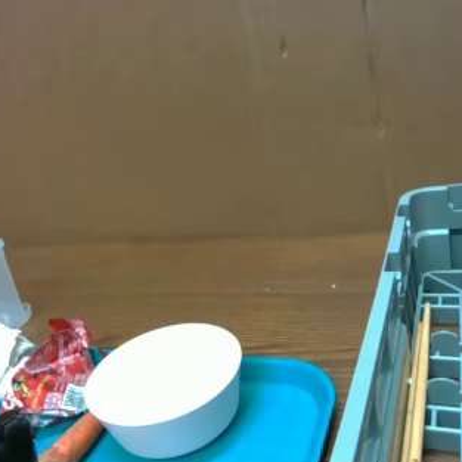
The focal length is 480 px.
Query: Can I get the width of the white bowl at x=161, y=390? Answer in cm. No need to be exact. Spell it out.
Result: Eleven centimetres.
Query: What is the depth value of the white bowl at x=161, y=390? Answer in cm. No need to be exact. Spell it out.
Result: Thirty-nine centimetres.
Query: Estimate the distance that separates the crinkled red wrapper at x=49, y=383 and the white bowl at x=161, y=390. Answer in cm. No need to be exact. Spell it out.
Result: Eleven centimetres.
